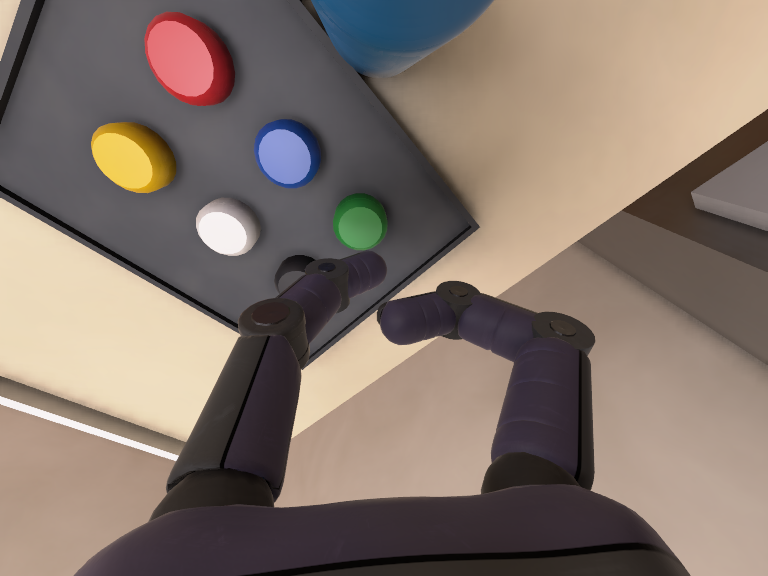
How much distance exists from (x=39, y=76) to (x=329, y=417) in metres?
1.54

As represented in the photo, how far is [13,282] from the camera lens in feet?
0.68

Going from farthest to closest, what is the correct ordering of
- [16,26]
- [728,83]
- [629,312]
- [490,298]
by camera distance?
[629,312], [728,83], [16,26], [490,298]

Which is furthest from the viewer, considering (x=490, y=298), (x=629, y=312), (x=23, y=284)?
(x=629, y=312)

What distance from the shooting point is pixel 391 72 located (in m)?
0.12

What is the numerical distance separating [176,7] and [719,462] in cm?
92.9

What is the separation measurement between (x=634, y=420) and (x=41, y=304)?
3.178 feet

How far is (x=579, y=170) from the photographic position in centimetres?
19.2

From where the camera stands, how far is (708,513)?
0.51m

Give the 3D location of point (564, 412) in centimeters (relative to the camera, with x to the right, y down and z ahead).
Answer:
(4.0, 2.7, 6.3)

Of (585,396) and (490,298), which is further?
(490,298)

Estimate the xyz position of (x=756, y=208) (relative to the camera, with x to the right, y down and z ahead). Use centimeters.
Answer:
(52.9, -11.3, 41.2)

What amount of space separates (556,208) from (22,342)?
16.94 inches

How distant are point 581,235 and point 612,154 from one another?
2.21 inches

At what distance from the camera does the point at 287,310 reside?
0.09 metres

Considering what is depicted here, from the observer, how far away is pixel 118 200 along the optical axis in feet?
0.57

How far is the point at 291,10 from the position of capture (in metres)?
0.13

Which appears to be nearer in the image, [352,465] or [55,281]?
[55,281]

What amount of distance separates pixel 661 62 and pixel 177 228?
0.30 metres

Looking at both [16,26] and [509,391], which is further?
[16,26]

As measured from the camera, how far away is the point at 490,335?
0.311ft

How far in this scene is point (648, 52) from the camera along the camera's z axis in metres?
0.16

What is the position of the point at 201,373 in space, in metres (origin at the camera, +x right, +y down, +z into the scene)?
(-0.170, 0.080, 0.270)
